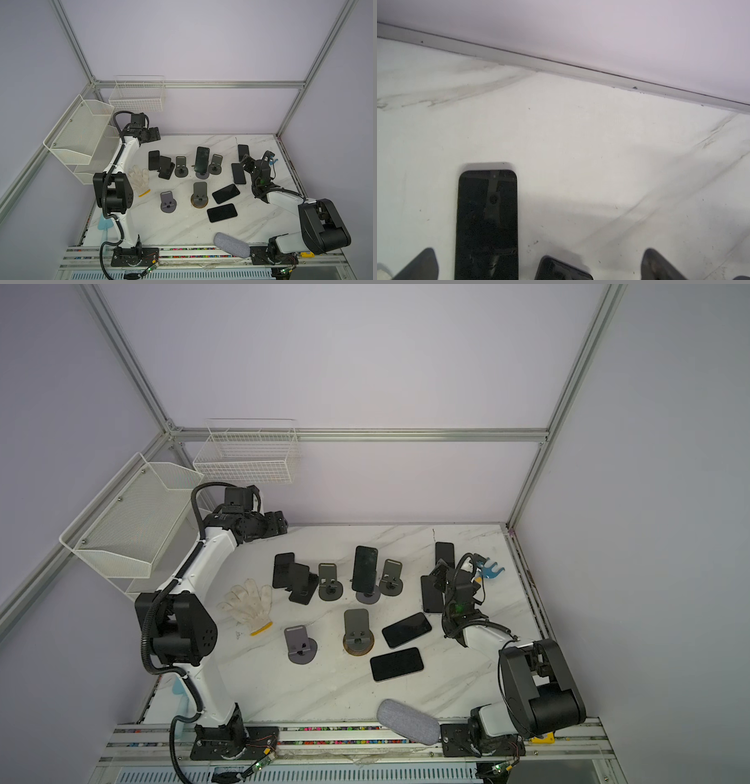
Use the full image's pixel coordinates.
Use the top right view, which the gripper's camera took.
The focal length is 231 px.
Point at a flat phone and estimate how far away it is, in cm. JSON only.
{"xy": [486, 243], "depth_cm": 27.3}
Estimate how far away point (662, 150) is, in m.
0.366
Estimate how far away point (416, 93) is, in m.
0.304
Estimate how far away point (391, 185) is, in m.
0.270
